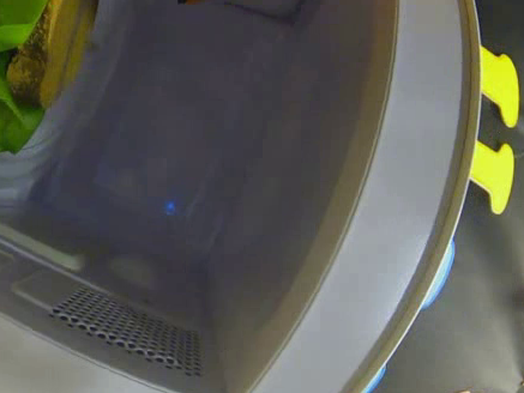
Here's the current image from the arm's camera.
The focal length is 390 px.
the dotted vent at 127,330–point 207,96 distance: 0.25 m
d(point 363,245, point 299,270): 0.03 m
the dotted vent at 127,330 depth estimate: 0.13 m
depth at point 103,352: 0.10 m
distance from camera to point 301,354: 0.10 m
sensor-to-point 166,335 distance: 0.14 m
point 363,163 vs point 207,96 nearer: point 363,163
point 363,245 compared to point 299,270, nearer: point 363,245
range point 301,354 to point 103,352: 0.06 m
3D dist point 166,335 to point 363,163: 0.10 m
